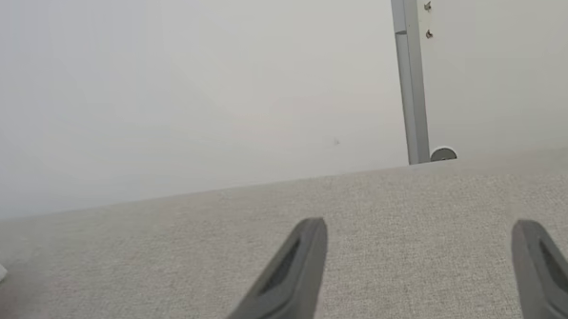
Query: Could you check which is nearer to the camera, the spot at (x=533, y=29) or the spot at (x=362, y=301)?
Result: The spot at (x=362, y=301)
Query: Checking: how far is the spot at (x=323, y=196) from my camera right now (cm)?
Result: Approximately 43.2 cm
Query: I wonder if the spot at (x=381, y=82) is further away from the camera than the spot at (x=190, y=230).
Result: Yes
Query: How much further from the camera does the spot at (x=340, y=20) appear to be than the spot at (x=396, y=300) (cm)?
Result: Approximately 30.9 cm
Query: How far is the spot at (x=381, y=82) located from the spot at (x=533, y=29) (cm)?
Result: Approximately 24.9 cm
